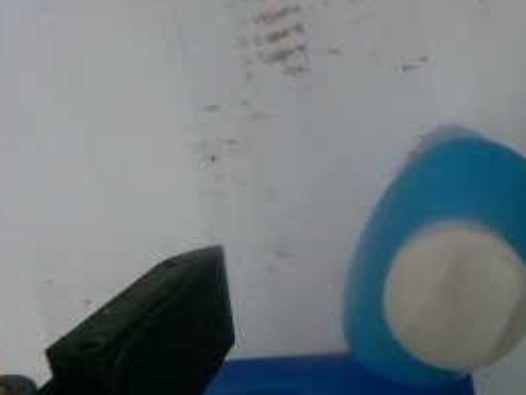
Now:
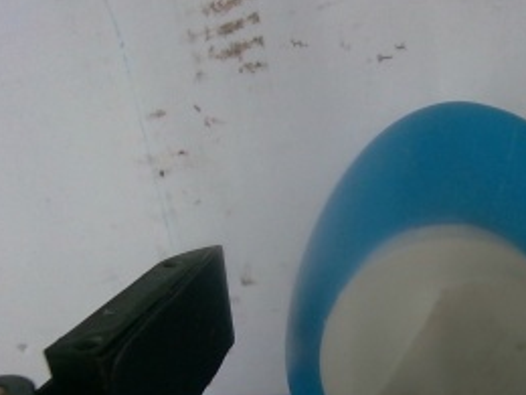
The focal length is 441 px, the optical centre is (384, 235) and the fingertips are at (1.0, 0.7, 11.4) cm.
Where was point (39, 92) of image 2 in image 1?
[111, 84]
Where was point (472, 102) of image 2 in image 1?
[481, 110]
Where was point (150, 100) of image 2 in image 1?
[205, 95]
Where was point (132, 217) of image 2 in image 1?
[186, 195]
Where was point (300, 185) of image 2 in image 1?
[331, 173]
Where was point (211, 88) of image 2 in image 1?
[259, 87]
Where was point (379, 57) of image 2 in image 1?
[404, 67]
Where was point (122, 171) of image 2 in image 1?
[178, 155]
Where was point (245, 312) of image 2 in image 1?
[279, 281]
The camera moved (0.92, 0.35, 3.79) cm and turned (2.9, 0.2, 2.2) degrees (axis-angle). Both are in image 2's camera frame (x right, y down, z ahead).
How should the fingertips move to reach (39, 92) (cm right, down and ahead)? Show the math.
Same point in image 1: (111, 84)
Lens distortion: small
With the camera's turn undone = (111, 84) rotated by (-2.9, -0.2, -2.2) degrees = (108, 119)
Parallax in x = 108 - 39 = 69 px
Pixels from centre = 108 - 384 = -276 px
Depth = (focal length × move right - pixels from centre × move ahead) / parallax = (441 × 0.92 - (-276) × 3.79) / 69 = (405.72 - (-1046.04)) / 69 = 1451.76 / 69 = 21.0 cm
Right of the camera ≈ -16.6 cm
Down from the camera ≈ -6.9 cm
From the fingertips = (right, down, depth) - fingertips = (-16.6, -6.9, 21.0) - (1.0, 0.7, 11.4) = (-17.6, -7.6, 9.6) cm
Would the fingertips close on that exact spot? no
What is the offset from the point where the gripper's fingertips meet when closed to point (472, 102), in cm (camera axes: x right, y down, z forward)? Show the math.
Same point in image 1: (481, 110)
Lens distortion: small
With the camera's turn undone = (481, 110) rotated by (-2.9, -0.2, -2.2) degrees = (474, 130)
Parallax in y = 130 - 102 = 28 px
Pixels from centre = 130 - 235 = -105 px
Depth = (focal length × move down - pixels from centre × move ahead) / parallax = (441 × 0.35 - (-105) × 3.79) / 28 = (154.35 - (-397.95)) / 28 = 552.3 / 28 = 19.7 cm
Right of the camera = (x - centre x) × depth / focal length = (472 - 384) × 19.7 / 441 = 3.9 cm
Down from the camera = (y - centre y) × depth / focal length = (102 - 235) × 19.7 / 441 = -5.9 cm
From the fingertips = (right, down, depth) - fingertips = (3.9, -5.9, 19.7) - (1.0, 0.7, 11.4) = (2.9, -6.6, 8.3) cm
Would the fingertips close on that exact spot? no
